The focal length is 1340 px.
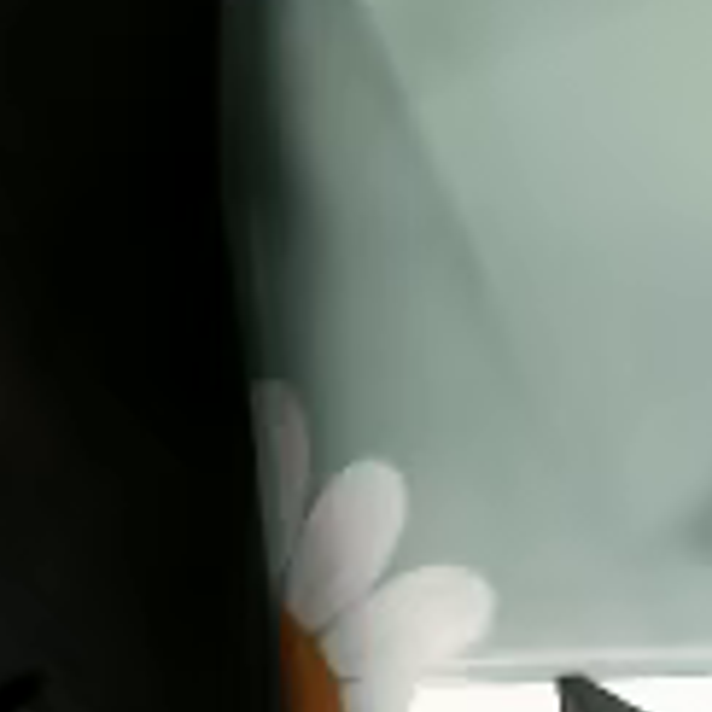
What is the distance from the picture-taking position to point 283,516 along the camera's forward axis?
0.674ft

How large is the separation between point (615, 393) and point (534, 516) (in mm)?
25

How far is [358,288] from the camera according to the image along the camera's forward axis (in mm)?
179

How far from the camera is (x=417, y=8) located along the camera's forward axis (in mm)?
154

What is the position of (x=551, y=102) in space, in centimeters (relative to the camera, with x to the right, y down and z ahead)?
(2.1, -2.7, 14.9)

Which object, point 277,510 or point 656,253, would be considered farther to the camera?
point 277,510

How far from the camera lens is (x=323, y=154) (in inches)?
6.78

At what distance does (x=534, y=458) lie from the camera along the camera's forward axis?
0.568 feet

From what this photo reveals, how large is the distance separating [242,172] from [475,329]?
0.038 meters

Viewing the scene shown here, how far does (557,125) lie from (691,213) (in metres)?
0.018

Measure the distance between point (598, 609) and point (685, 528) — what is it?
0.070 feet

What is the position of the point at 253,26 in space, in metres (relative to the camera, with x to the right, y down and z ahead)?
(-0.013, -0.041, 0.169)

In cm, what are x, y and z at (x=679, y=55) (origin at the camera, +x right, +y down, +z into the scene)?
(3.2, -3.0, 13.7)

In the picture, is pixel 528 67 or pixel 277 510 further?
pixel 277 510

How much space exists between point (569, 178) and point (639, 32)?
0.019 m

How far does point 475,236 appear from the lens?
0.535ft

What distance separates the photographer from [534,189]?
155 mm

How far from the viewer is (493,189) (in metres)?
0.158

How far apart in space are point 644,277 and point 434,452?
0.146 ft

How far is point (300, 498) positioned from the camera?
0.204 meters
